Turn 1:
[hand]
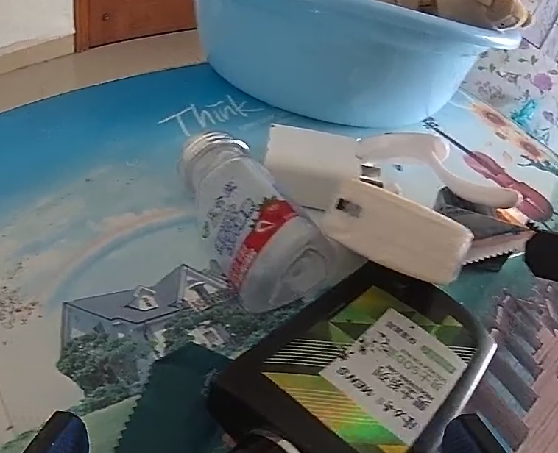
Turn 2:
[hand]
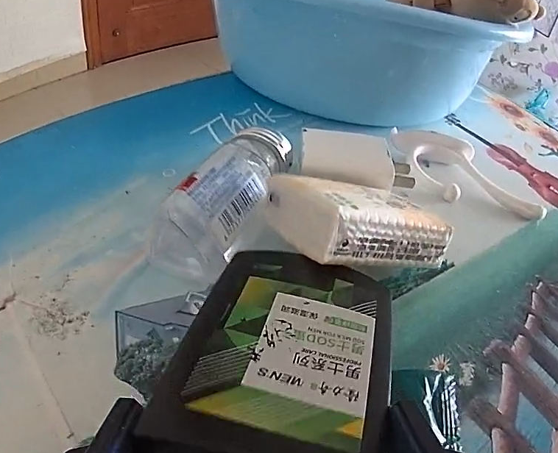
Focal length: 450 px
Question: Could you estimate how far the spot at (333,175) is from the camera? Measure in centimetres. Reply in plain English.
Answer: Looking through the camera, the spot at (333,175) is about 20.6 cm away.

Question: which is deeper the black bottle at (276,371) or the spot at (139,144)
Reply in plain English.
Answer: In terms of distance to the camera, between the black bottle at (276,371) and the spot at (139,144) the larger belongs to the spot at (139,144).

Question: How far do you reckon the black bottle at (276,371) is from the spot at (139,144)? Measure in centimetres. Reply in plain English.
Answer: A string stretched from the black bottle at (276,371) to the spot at (139,144) would measure 18.6 cm.

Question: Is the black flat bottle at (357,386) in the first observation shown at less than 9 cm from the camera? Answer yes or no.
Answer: no

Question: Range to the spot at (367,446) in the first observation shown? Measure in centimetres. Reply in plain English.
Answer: The distance between the lens and the spot at (367,446) in the first observation shown is 10.2 cm.

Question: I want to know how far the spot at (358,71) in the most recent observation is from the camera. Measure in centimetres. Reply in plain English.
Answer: Relative to the camera, the spot at (358,71) in the most recent observation sits at a depth of 24.5 cm.

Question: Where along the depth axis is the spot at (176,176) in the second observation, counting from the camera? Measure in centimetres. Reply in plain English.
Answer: Seen from the camera, the spot at (176,176) in the second observation lies at a depth of 23.2 cm.

